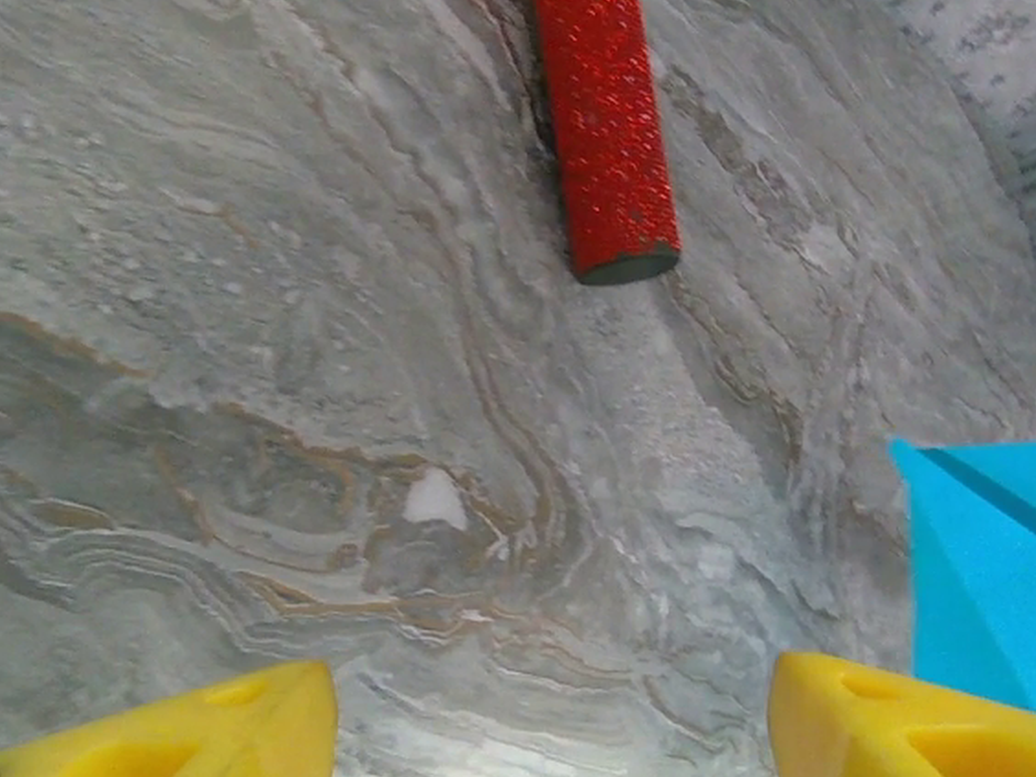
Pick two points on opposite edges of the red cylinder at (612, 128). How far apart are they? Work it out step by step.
Real size ≈ 3.8 cm
Endpoints: (554, 137), (659, 121)
Size in pixels = √((659 - 554)² + (137 - 121)²) = 106 px
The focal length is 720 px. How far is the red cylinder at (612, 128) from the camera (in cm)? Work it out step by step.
Distance = focal length × real size / size in pixels = 720 × 3.8 / 106 = 25.8 cm
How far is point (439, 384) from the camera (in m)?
0.227
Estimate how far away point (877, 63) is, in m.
0.497
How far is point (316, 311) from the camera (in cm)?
20.6
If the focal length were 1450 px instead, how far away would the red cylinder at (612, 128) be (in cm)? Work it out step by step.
Distance = focal length × real size / size in pixels = 1450 × 3.8 / 106 = 52.0 cm
